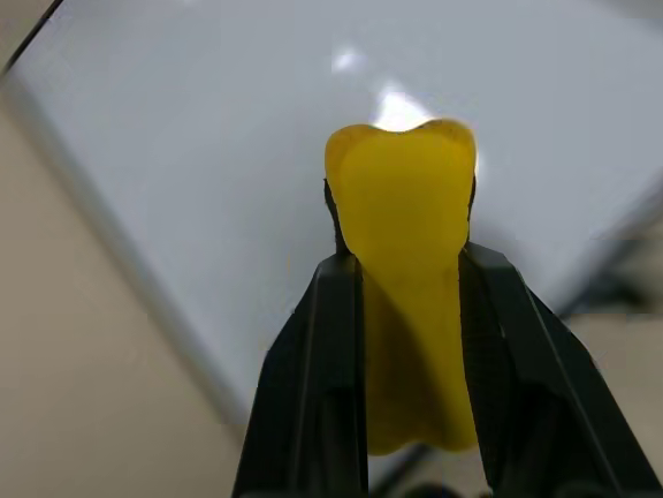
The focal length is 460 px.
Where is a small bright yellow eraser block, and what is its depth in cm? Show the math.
Pixel: (399, 186)
Edges: (399, 133), (414, 441)
Size in pixels = sqrt((414 - 399)^2 + (441 - 133)^2) = 308 px
Real size: about 6.4 cm
Distance = focal length * real size / size in pixels = 460 * 6.4 / 308 = 9.6 cm
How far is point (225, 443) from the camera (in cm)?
16.6
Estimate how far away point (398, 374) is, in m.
0.093
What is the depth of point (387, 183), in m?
0.095
